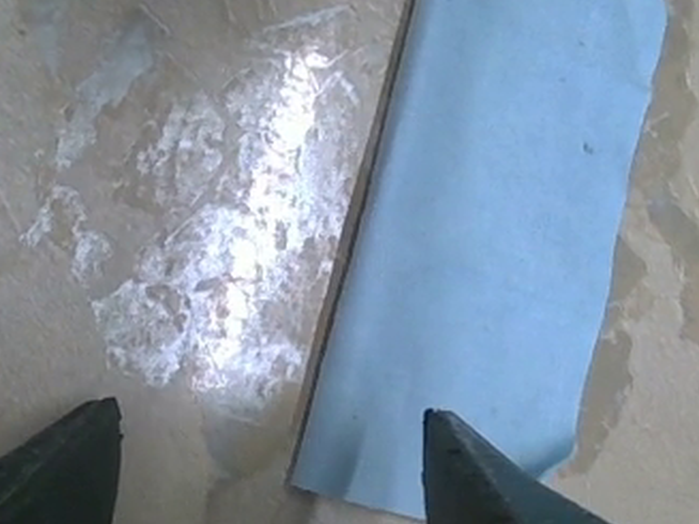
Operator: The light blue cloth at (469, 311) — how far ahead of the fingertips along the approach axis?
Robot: approximately 4.0 centimeters
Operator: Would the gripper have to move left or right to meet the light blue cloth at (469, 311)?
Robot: right
